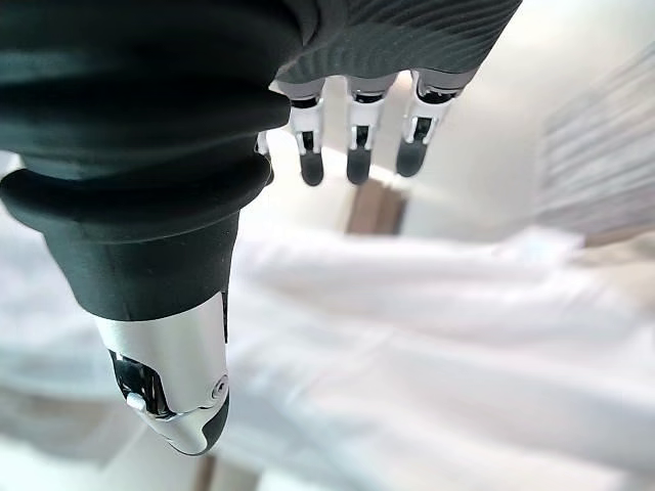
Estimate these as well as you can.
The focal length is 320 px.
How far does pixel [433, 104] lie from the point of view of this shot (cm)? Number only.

14.1

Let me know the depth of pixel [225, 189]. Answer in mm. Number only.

57

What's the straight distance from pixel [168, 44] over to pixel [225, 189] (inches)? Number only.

0.9

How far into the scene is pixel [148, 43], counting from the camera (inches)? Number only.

1.6

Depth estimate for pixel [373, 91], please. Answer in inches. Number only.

5.1

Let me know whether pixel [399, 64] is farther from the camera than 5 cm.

Yep.

